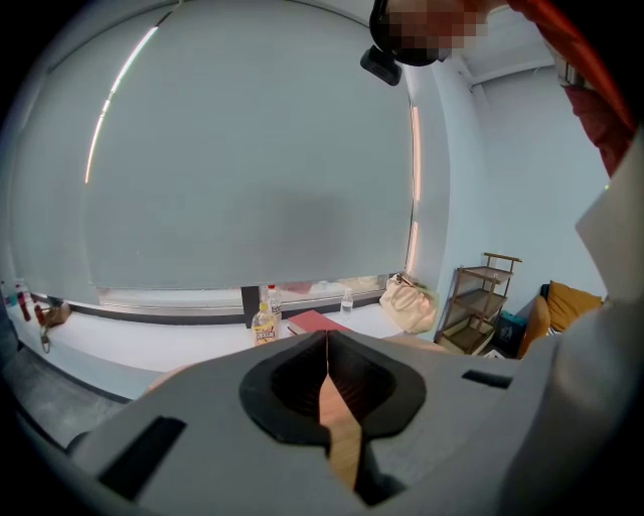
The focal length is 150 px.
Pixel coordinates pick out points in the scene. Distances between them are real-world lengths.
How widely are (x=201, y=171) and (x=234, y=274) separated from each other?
39.7 cm

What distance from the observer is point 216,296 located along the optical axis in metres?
0.707

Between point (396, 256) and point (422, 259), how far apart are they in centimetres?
16.3

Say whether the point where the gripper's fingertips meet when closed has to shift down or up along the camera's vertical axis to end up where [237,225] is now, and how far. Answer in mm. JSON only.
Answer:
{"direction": "up", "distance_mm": 167}

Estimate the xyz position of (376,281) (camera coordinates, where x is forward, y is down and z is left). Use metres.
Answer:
(1.118, 0.192, -0.416)

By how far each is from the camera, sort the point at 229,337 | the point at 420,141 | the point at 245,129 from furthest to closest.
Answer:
1. the point at 420,141
2. the point at 229,337
3. the point at 245,129

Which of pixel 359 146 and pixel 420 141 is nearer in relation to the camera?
pixel 359 146

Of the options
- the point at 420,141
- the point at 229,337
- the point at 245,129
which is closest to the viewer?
the point at 245,129

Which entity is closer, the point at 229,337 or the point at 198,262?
the point at 198,262

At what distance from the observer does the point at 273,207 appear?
53.7cm

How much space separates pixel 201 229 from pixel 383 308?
3.356 ft

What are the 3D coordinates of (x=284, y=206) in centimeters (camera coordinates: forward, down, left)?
(55.2, -19.2, 14.5)

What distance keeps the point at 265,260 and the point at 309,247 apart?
0.186m

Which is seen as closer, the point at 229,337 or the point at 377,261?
the point at 229,337

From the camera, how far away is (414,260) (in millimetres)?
880

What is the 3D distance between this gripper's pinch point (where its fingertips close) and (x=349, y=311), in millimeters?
706

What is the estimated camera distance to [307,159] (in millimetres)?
543

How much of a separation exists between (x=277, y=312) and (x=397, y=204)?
0.820 m

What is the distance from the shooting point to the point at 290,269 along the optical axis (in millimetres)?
612

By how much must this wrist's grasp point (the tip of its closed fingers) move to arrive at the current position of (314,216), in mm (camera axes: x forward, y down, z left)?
(497, -218, 41)

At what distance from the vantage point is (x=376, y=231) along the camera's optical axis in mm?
750

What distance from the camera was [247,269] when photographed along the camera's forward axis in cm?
54.4

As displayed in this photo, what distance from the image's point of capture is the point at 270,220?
544 mm

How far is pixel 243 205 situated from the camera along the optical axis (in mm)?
494

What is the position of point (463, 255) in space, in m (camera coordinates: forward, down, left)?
(0.839, -0.008, -0.986)

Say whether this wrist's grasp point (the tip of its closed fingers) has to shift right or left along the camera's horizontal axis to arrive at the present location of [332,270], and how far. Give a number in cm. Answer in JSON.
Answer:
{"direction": "right", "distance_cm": 3.8}

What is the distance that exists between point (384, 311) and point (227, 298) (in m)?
0.904
